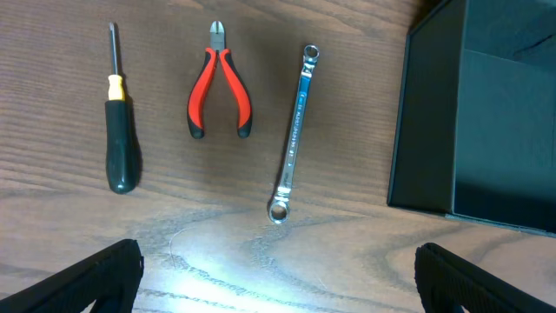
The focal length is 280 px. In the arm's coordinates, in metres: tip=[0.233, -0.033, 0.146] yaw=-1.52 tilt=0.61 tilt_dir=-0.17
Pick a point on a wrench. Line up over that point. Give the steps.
Wrench: at (279, 207)
Going straight down, the gripper lands at: (251, 219)
Gap right in the image: about 0.025 m
Gap up in the image: about 0.010 m
Image right, in the arm's axes = (cos(yaw), sin(yaw)) = (cos(-1.52), sin(-1.52)) = (0.051, -0.999)
Image up, in the arm's axes = (-sin(yaw), cos(yaw)) = (0.999, 0.051)
Move = gap right * image right + gap up * image up = 0.025 * (0.051, -0.999) + 0.010 * (0.999, 0.051) = (0.011, -0.024) m
New position = tip + move = (0.233, -0.033) + (0.011, -0.024) = (0.244, -0.057) m
Distance to move = sqrt(0.011^2 + (-0.024)^2) = 0.026 m
Lined up to begin with (within 0.02 m)? 0.026 >= 0.02, so no
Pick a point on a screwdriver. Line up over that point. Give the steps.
Screwdriver: at (122, 149)
Going straight down, the gripper lands at: (251, 219)
Gap right in the image: about -0.104 m
Gap up in the image: about 0.055 m
Image right, in the arm's axes = (cos(yaw), sin(yaw)) = (cos(-1.52), sin(-1.52)) = (0.051, -0.999)
Image up, in the arm's axes = (-sin(yaw), cos(yaw)) = (0.999, 0.051)
Move = gap right * image right + gap up * image up = -0.104 * (0.051, -0.999) + 0.055 * (0.999, 0.051) = (0.050, 0.107) m
New position = tip + move = (0.233, -0.033) + (0.050, 0.107) = (0.283, 0.074) m
Distance to move = sqrt(0.050^2 + 0.107^2) = 0.118 m
Lined up to begin with (within 0.02 m)? 0.118 >= 0.02, so no
